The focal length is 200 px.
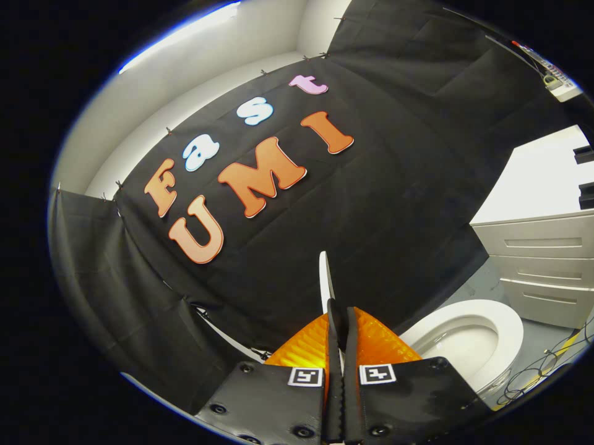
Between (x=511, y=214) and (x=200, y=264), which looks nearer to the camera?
(x=511, y=214)

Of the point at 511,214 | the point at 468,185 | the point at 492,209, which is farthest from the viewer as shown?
the point at 468,185

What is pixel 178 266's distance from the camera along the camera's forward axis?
1082mm

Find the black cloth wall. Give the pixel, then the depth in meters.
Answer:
(374, 203), 1.013 meters

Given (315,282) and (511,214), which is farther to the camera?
(315,282)

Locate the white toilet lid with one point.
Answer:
(324,275)

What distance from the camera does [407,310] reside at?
0.990 meters

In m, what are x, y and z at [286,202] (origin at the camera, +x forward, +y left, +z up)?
(1.032, 0.054, 0.117)

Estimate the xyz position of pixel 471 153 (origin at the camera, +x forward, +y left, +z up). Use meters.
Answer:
(0.870, -1.073, 0.545)

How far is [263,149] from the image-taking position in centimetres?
105.0

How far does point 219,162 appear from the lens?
106.6 centimetres

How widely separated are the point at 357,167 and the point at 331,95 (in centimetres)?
63.8

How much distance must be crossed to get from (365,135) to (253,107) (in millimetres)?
752

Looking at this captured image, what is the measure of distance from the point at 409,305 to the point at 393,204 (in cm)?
71.2

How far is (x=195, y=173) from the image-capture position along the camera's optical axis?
3.512 ft

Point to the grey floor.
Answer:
(537, 336)

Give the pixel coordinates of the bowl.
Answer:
(466,350)

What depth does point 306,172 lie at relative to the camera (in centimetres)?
103.5

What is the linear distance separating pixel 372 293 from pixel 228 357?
39.71 inches

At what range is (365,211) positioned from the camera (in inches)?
39.81

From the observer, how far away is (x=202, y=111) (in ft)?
3.687
